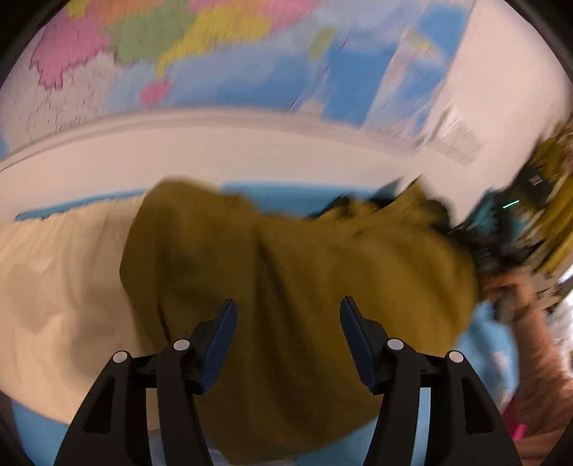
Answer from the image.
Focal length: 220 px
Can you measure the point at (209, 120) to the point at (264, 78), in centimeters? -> ~8.2cm
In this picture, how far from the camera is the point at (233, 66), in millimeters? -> ~177mm
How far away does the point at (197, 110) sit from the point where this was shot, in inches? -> ~8.2in
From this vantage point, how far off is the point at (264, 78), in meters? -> ~0.199m
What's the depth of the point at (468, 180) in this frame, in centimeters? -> ~48.9cm
